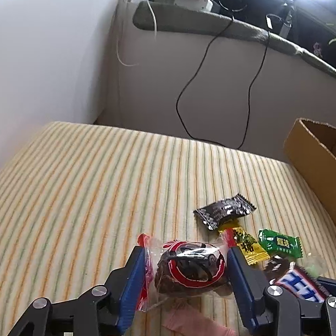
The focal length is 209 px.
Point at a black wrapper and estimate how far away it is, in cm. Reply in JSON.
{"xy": [225, 211], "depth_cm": 17.7}
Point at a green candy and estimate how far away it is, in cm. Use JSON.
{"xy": [281, 245], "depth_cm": 17.1}
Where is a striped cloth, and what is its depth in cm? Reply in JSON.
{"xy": [56, 210], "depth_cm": 14.9}
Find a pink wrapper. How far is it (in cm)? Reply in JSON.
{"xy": [201, 333], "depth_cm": 11.3}
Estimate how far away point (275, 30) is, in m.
0.84
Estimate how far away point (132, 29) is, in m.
0.36
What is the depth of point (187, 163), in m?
0.23
